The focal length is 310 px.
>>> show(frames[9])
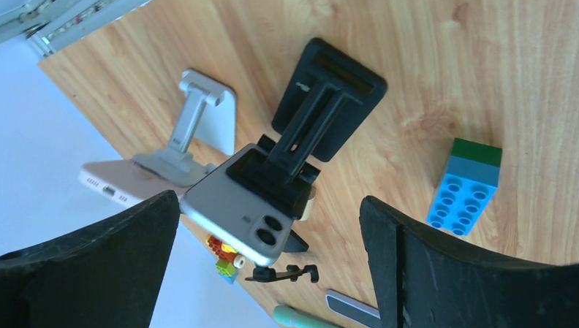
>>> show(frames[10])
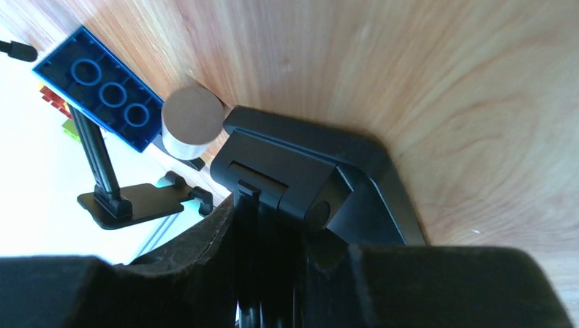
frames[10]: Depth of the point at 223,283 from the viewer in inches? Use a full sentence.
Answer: The distance between the lens and the point at 223,283 is 3.7 in.
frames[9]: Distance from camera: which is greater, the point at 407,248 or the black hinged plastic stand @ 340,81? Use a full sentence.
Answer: Of the point at 407,248 and the black hinged plastic stand @ 340,81, the one farther from the camera is the black hinged plastic stand @ 340,81.
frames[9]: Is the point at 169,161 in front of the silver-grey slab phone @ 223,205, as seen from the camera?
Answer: no
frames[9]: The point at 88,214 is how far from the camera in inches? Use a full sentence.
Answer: The range from the camera to the point at 88,214 is 23.1 in.
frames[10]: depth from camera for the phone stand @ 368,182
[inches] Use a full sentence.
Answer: By my estimate, the phone stand @ 368,182 is 3.3 in from the camera.
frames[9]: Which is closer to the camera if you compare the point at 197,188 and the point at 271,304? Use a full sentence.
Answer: Between the point at 197,188 and the point at 271,304, the one more in the foreground is the point at 197,188.
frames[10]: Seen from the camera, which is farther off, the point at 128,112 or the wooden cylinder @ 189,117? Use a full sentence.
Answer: Depth comparison of the point at 128,112 and the wooden cylinder @ 189,117: the farther is the point at 128,112.
